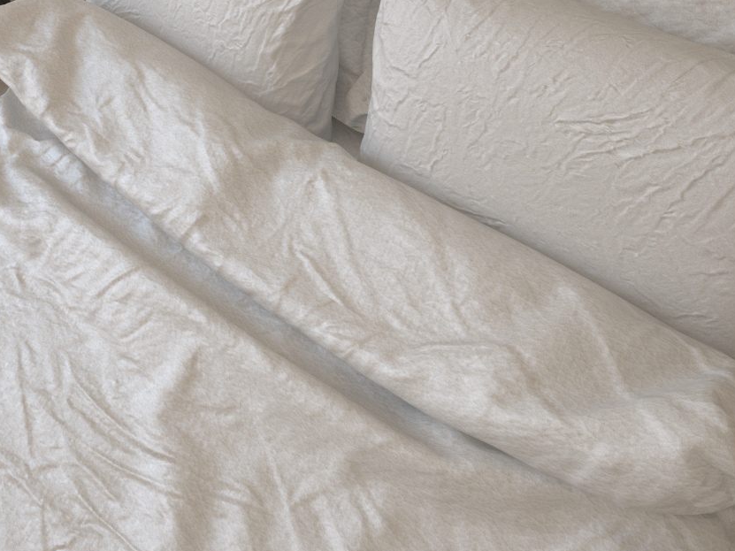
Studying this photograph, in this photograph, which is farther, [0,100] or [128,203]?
[0,100]

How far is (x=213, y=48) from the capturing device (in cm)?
100

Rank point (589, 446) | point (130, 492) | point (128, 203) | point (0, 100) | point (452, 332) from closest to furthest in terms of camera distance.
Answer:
point (589, 446) < point (452, 332) < point (130, 492) < point (128, 203) < point (0, 100)

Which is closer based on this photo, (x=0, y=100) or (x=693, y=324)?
(x=693, y=324)

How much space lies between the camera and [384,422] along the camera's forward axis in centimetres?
74

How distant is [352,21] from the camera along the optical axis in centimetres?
99

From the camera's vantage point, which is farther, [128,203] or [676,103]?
[128,203]

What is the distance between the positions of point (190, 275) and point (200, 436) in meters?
0.20

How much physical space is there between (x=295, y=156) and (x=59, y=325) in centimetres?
34

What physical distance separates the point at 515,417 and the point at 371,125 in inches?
15.3

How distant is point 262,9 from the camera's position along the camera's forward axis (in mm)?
928

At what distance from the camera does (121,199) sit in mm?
1007

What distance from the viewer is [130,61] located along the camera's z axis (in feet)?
3.25

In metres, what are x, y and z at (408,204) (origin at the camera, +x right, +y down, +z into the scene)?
(0.04, -0.07, 0.82)

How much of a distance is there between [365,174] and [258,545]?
1.26 feet

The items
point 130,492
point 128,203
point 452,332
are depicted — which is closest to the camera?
point 452,332

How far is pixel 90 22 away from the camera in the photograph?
40.7 inches

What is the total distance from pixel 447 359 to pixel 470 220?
0.53 feet

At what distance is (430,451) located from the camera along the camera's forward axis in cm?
72

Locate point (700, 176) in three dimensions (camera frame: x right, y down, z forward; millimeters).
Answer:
(279, -84, 662)

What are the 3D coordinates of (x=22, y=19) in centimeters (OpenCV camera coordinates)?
(-48, -35, 104)

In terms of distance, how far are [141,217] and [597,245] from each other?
0.56 m

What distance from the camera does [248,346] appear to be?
31.5 inches
